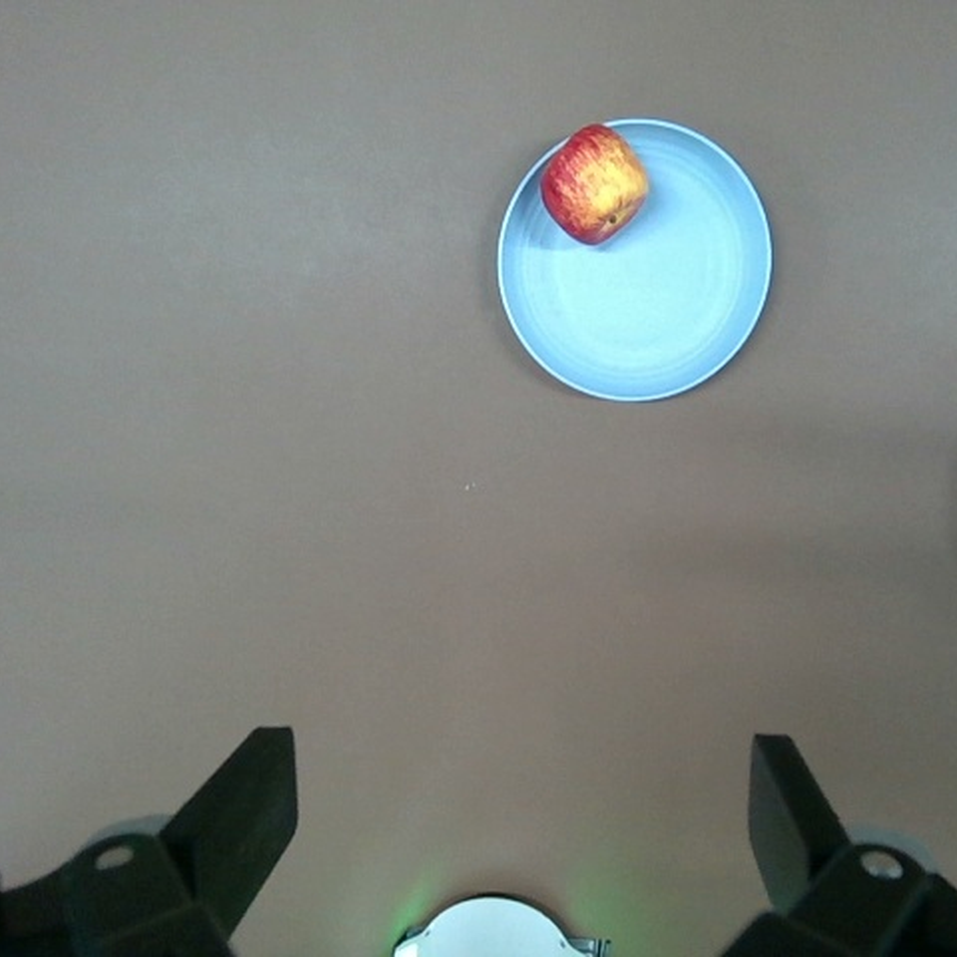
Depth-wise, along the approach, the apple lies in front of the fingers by 36.3 centimeters.
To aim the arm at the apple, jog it 2.4 centimeters to the right and 23.0 centimeters up.
